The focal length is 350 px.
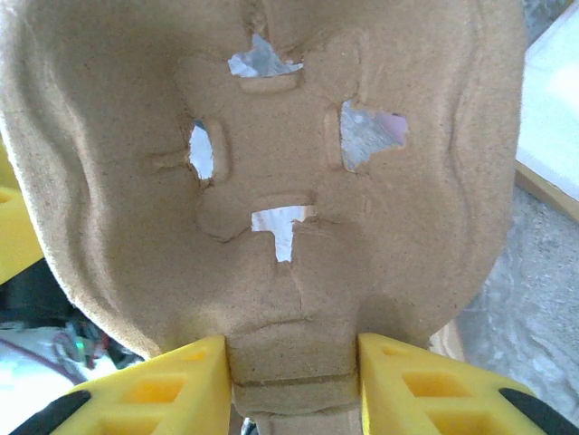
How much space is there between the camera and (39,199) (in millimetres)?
75

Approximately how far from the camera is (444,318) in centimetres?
8.8

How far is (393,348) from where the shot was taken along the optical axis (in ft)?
0.264

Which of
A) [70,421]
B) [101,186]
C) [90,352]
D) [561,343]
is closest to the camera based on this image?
[70,421]

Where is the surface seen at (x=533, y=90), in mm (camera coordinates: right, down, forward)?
(227, -119, 327)

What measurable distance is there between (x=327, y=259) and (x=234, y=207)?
32mm

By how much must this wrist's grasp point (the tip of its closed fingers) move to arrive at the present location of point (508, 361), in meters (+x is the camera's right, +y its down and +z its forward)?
(0.194, 0.093, 0.220)

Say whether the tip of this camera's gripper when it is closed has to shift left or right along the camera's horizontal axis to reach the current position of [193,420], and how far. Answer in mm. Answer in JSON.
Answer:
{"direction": "left", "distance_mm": 18}

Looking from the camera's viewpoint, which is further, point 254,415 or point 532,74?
point 532,74

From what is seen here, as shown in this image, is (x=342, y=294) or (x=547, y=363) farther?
(x=547, y=363)

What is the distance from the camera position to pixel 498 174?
0.078 m

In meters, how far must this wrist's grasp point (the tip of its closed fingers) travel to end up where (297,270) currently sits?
0.021

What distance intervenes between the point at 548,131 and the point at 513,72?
309 mm

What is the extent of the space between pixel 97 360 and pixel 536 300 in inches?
20.57

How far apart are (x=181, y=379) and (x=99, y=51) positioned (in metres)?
0.071

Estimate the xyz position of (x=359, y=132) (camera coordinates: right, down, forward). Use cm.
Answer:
(8.1, -10.0, 41.6)

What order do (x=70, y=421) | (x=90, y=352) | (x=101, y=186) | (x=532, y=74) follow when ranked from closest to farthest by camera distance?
(x=70, y=421) < (x=101, y=186) < (x=532, y=74) < (x=90, y=352)

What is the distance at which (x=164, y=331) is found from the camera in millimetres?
90

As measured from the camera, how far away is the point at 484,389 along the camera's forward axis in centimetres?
6.2

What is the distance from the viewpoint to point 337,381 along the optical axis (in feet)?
0.291

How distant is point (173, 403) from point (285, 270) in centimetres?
4.6

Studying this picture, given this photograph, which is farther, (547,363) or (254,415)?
(547,363)

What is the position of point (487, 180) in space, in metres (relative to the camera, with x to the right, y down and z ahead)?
(0.044, -0.008, 0.078)

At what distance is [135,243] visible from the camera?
0.288ft

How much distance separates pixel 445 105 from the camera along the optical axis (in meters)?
0.077

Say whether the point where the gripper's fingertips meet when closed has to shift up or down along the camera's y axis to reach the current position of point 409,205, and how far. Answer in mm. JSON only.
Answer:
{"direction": "up", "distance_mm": 39}
